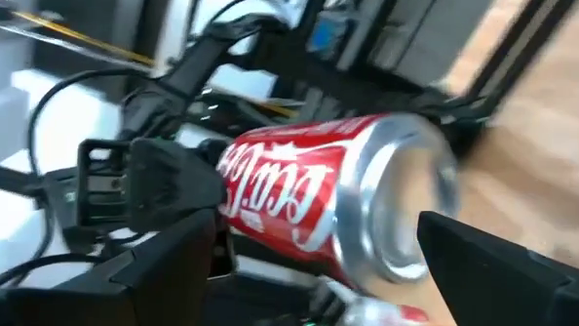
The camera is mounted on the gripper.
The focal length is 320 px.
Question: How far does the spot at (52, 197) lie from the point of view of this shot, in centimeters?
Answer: About 27.5 cm from the camera.

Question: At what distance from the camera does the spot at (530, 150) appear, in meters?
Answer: It's roughly 0.442 m from the lens.

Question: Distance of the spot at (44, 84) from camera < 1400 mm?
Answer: No

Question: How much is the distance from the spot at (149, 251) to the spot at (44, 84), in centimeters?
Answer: ~383.4 cm

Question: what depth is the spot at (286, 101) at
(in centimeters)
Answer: Roughly 288.6 cm from the viewpoint.

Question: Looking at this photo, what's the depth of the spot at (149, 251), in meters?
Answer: That's 0.073 m.

